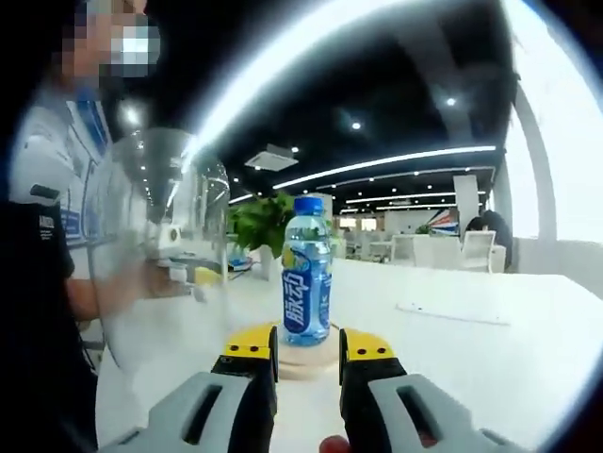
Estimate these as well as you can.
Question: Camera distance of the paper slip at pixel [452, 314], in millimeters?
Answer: The depth is 327 mm.

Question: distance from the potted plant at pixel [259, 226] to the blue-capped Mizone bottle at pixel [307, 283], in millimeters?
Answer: Estimated: 384 mm.

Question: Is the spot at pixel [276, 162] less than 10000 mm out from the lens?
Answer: Yep

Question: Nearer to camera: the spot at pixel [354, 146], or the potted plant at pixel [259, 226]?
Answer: The potted plant at pixel [259, 226], it seems.

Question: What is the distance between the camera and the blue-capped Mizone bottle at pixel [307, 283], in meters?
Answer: The camera is 0.245 m from the blue-capped Mizone bottle at pixel [307, 283].

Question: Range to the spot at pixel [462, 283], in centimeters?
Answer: 55.2 cm or so.

